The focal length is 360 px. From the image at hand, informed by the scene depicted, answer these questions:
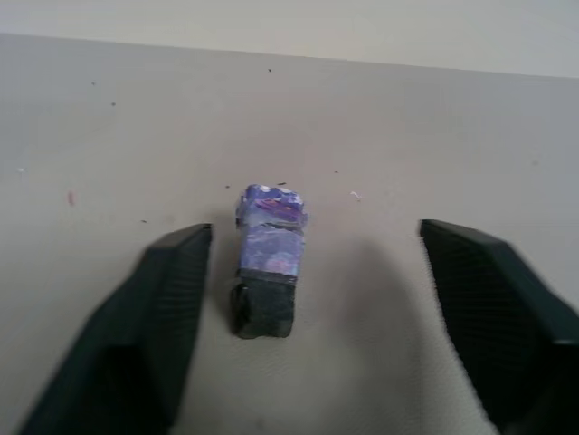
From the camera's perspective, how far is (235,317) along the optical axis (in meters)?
0.096

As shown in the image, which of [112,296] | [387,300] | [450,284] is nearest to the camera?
[112,296]

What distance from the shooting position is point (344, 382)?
0.302 ft

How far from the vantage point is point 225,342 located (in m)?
0.098

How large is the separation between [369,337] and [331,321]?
0.011 metres

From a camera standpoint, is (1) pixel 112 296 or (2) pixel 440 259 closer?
(1) pixel 112 296

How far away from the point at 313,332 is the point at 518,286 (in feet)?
0.180

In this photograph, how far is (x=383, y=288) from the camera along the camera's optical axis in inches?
4.37

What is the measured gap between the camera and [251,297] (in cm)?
9.0

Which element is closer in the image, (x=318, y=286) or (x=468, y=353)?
(x=468, y=353)

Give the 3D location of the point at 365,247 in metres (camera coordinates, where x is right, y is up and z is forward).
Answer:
(0.028, -0.011, 0.124)

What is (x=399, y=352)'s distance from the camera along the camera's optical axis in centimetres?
9.8

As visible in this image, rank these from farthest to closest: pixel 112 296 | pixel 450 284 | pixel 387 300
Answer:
pixel 387 300, pixel 450 284, pixel 112 296

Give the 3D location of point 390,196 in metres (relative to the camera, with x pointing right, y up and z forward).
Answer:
(0.044, 0.009, 0.147)

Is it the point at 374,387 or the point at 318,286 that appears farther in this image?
the point at 318,286

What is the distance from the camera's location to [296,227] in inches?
3.89

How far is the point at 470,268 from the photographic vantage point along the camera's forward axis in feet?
0.248

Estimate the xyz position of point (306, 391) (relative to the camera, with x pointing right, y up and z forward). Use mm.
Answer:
(6, -44, 90)

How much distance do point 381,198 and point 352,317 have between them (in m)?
0.058

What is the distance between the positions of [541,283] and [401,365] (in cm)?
4.4

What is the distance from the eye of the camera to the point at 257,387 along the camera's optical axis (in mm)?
90

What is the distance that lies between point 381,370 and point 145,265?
66 mm

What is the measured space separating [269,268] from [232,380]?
30 millimetres
